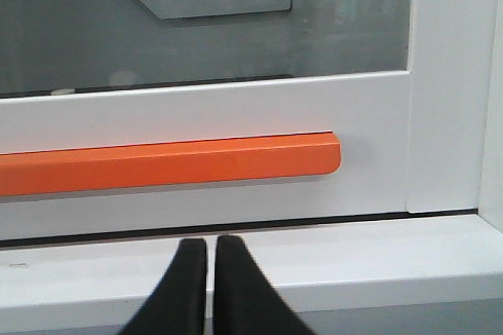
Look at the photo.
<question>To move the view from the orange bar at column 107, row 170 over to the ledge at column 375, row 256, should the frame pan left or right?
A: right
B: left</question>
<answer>A: right</answer>
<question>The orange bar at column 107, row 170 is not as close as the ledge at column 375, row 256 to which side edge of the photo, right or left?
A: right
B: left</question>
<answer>A: right</answer>
